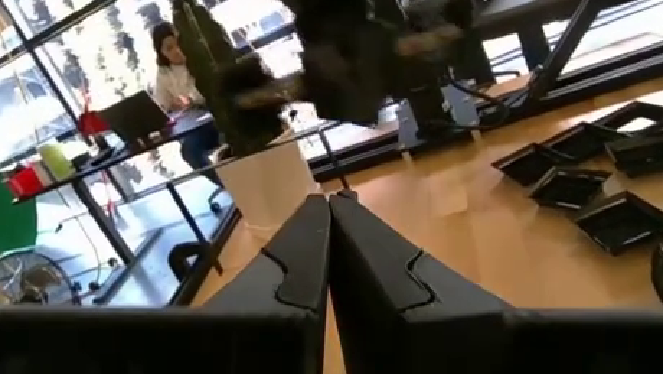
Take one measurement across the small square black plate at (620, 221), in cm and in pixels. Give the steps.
Physical size: about 5.8 cm
Opposite edges: (590, 236), (654, 207)
Size in the image = sqrt((654 - 590)^2 + (236 - 207)^2) = 70 px
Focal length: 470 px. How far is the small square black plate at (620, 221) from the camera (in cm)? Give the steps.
Depth = focal length * physical size / size in the image = 470 * 5.8 / 70 = 38.9 cm
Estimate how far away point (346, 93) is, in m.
0.334
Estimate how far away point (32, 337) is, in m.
0.034
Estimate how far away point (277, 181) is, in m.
0.662
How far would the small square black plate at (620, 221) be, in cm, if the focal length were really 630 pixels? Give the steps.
Depth = focal length * physical size / size in the image = 630 * 5.8 / 70 = 52.2 cm
